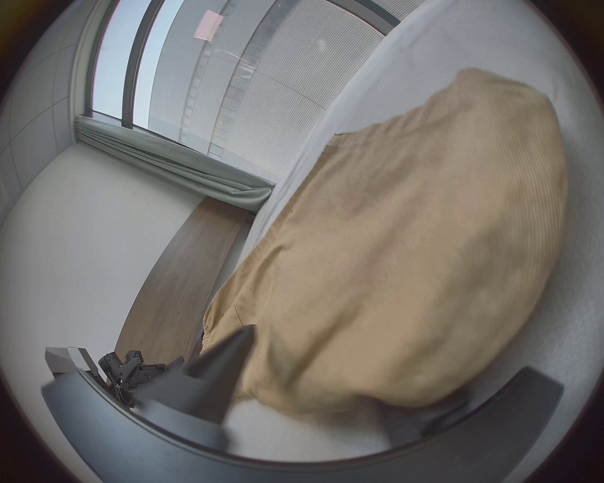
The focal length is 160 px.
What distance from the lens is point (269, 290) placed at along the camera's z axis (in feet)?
0.545

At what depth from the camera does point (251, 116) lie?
0.903 meters

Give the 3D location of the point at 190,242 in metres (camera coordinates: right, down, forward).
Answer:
(-0.734, -0.001, 0.958)

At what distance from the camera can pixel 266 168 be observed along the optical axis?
1.176 m

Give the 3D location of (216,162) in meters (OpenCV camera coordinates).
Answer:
(-0.598, -0.569, 1.016)

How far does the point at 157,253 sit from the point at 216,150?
2.851ft

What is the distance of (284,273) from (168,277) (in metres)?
0.992

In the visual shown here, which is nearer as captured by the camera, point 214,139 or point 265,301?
point 265,301

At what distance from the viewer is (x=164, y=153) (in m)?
0.906

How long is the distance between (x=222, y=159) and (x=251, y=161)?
0.248 m

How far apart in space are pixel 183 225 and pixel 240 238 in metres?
0.426

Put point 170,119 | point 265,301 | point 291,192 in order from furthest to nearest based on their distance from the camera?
point 170,119
point 291,192
point 265,301

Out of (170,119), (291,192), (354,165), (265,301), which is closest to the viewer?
(354,165)

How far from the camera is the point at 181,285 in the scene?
0.795 metres

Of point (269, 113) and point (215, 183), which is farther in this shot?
point (215, 183)

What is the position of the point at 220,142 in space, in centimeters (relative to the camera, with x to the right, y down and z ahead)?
(-60.8, -75.8, 104.0)

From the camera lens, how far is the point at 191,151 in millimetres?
941

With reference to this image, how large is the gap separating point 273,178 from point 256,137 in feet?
1.112

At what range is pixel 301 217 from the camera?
197mm

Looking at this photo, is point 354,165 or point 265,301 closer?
point 354,165

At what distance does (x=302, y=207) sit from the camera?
20.6 centimetres

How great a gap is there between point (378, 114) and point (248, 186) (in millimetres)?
1156

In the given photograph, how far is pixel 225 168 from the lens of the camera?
3.441 feet
